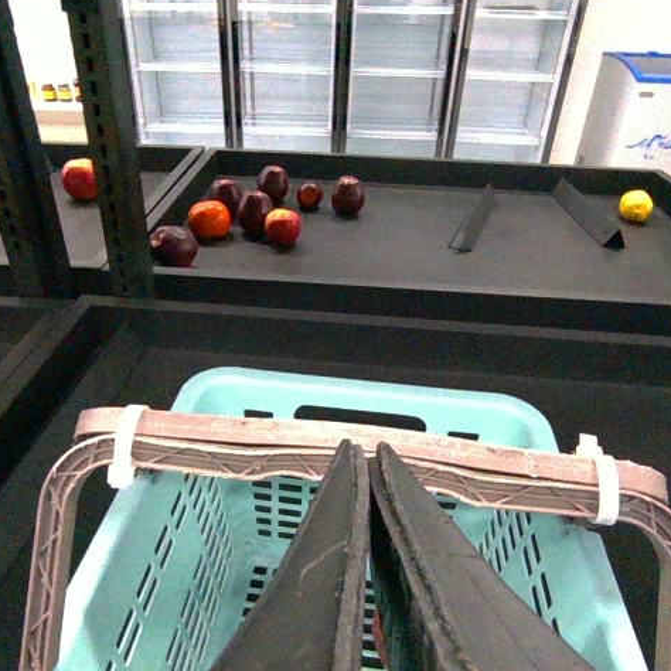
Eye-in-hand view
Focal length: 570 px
Operator: After rotating the image 360 degrees, does the red apple @ (282, 221) appear to the left of the small yellow fruit @ (634, 207)?
Robot: yes
Operator: Would shoving the basket @ (186, 551) leftward bring it closer to the middle of the picture?
Robot: no
Operator: If the camera had to dodge the small yellow fruit @ (634, 207), which way should it dodge, right or left?
Robot: left
